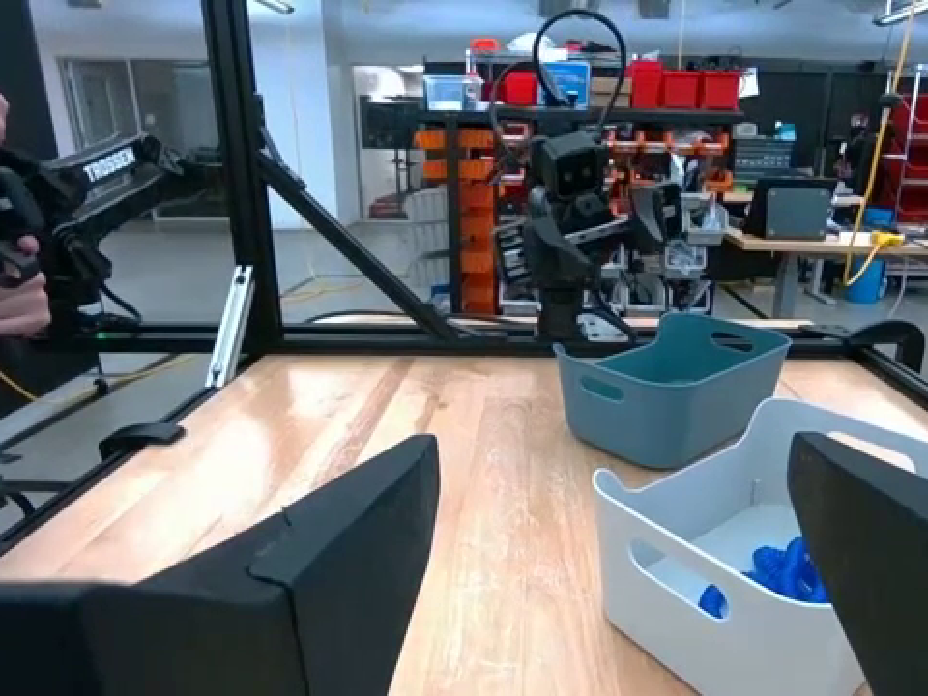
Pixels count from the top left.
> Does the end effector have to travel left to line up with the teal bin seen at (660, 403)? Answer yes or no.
No.
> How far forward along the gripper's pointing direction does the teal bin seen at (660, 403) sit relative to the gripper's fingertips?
Around 327 mm to go.
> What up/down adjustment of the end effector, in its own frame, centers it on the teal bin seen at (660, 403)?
Go 145 mm down.
